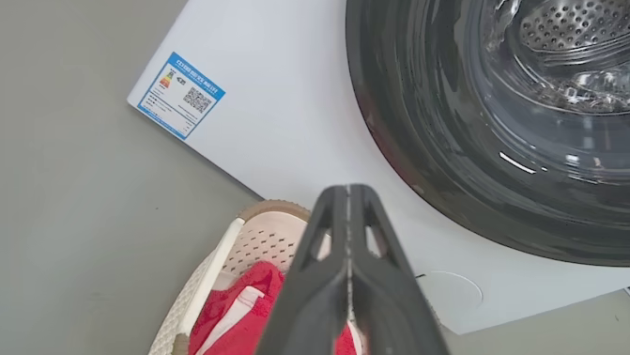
From where the picture was taken, the spot at (126, 236) is about 510 millimeters away.
From where the picture was taken, the spot at (77, 223) is about 488 millimeters away.
From where the picture was taken, the spot at (558, 271) is about 569 millimeters away.
From where the picture was taken, the spot at (56, 116) is about 523 millimeters away.
From where the picture was taken, the spot at (473, 45) is about 393 millimeters away.
From where the picture was taken, the spot at (169, 271) is about 519 millimeters away.
Relative to the camera, the spot at (327, 152) sits at a depth of 526 millimeters.
